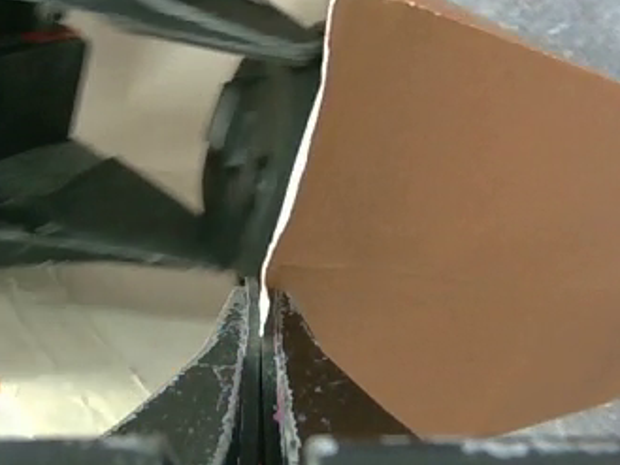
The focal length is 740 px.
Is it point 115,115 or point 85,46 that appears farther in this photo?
point 115,115

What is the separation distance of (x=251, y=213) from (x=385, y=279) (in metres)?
0.08

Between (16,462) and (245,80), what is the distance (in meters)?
0.20

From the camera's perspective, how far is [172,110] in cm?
25.8

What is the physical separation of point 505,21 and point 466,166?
1.005 feet

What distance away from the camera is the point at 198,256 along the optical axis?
23.1cm

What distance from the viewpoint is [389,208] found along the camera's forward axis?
14.7 cm

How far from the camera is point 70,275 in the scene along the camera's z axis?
0.819 ft

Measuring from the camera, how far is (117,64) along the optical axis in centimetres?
25.0

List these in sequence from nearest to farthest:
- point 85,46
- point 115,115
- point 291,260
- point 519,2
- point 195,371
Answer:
point 195,371
point 291,260
point 85,46
point 115,115
point 519,2

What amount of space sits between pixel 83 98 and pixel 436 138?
0.16 meters

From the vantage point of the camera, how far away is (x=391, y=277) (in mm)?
155

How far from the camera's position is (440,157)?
153 mm

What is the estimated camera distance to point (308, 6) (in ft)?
0.64

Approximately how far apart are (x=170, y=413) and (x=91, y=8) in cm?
12.1

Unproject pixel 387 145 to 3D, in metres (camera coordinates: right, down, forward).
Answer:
(0.015, -0.017, 0.141)

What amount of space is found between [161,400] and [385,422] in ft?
0.09

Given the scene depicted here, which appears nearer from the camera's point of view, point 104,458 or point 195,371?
point 104,458

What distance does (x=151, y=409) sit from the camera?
0.287 feet

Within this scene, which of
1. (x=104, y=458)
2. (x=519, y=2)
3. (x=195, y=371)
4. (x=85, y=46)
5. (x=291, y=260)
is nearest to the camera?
(x=104, y=458)

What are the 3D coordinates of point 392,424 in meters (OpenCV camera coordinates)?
(0.009, 0.022, 0.085)

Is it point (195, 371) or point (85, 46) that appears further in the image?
point (85, 46)

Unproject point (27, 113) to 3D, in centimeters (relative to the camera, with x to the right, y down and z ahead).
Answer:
(-9.2, -3.8, 23.3)
